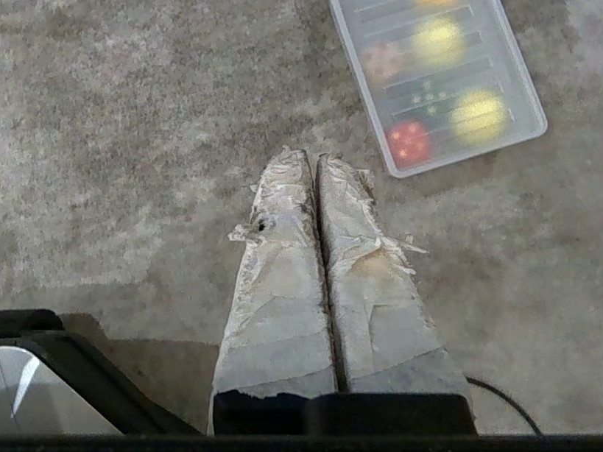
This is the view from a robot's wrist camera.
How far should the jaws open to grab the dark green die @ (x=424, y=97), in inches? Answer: Probably around 1.9 in.
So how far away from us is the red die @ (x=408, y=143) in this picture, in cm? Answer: That's 56.1 cm.
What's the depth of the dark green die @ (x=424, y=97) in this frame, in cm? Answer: 56.6 cm from the camera.
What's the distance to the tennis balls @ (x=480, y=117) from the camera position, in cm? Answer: It's about 55.7 cm away.
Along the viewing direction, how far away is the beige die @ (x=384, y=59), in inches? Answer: The beige die @ (x=384, y=59) sits about 22.5 in away.
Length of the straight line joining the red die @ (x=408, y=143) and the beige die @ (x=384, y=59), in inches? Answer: approx 4.2 in
